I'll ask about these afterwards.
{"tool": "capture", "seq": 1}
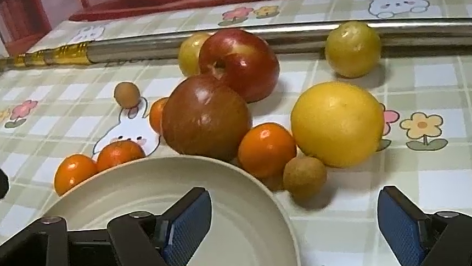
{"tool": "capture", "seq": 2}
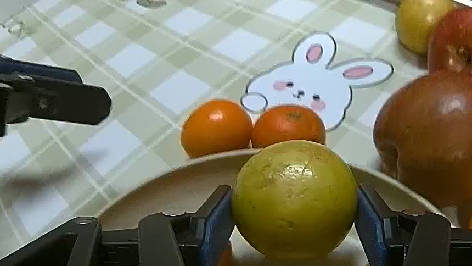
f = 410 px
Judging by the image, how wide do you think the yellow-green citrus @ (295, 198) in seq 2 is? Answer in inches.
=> 1.6in
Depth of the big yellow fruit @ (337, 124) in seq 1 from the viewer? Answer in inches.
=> 10.2in
